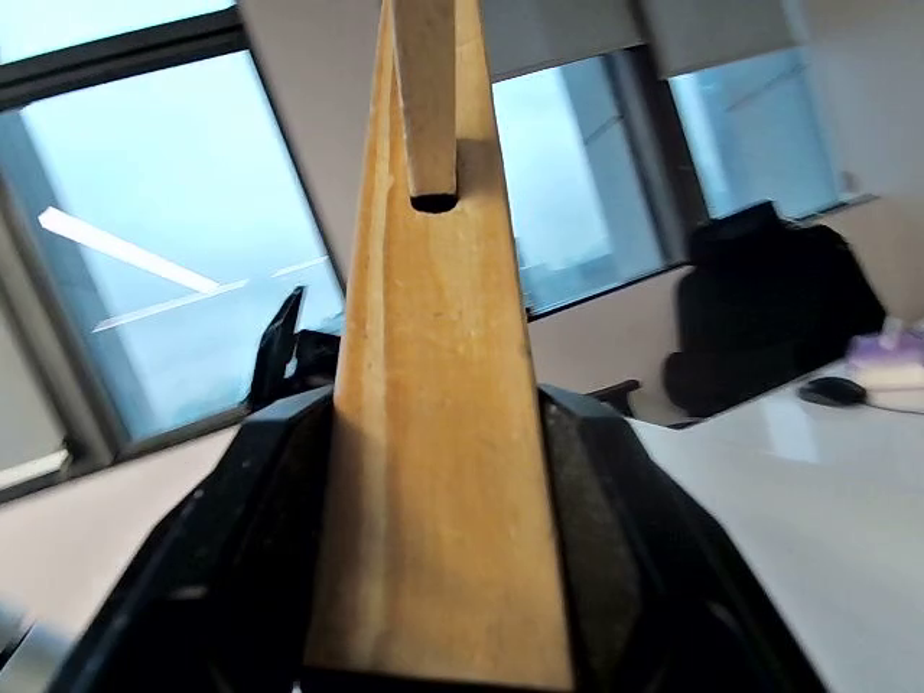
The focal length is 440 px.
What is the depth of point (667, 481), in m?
0.064
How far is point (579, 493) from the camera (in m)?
0.069
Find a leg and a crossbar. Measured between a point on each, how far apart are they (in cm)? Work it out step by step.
Leg: at (433, 433), depth ~ 8.2 cm
Crossbar: at (430, 100), depth ~ 9.0 cm
Gap in the image plane ~ 6.7 cm
Depth gap = 9.0 - 8.2 = 0.8 cm
Straight-line distance = sqrt(gap in the image plane**2 + depth gap**2) = sqrt(6.7**2 + 0.8**2) = 6.7 cm
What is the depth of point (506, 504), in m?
0.075
